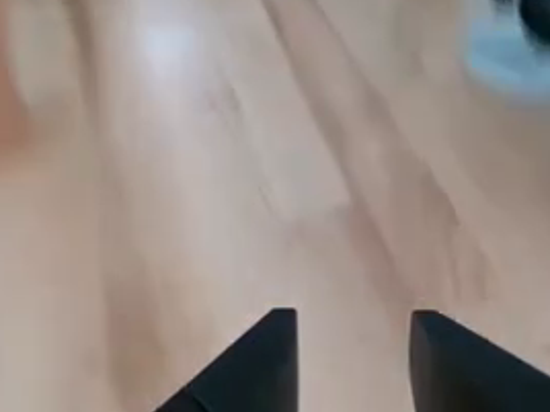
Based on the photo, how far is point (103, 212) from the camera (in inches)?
13.95

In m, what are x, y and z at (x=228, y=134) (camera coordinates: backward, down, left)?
(-0.405, -0.043, 0.027)

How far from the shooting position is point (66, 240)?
33.9 cm

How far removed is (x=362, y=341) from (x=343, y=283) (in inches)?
1.34

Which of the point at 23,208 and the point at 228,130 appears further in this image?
the point at 228,130

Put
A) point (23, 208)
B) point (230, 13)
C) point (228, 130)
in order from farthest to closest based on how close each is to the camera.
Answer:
1. point (230, 13)
2. point (228, 130)
3. point (23, 208)

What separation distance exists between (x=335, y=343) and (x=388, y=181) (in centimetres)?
11.7

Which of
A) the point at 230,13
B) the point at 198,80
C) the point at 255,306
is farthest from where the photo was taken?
the point at 230,13

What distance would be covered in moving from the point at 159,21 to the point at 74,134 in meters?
0.140

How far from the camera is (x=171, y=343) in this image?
0.294m

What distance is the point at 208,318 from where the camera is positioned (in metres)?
0.304

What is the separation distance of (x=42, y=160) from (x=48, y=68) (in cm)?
9.7

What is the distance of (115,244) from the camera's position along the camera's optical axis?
0.337m

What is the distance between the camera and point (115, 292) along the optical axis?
12.39 inches

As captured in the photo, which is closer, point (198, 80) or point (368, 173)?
point (368, 173)

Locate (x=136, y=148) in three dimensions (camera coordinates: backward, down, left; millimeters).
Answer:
(-394, -33, 81)

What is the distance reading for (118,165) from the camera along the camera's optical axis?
382mm

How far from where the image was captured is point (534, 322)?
0.996 ft

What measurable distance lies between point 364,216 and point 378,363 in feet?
0.304

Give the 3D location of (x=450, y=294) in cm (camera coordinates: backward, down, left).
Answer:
(-31.5, 4.3, -8.5)

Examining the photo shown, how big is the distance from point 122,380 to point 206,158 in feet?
0.488

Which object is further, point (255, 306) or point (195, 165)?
point (195, 165)

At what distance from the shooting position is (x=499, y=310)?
0.309 m
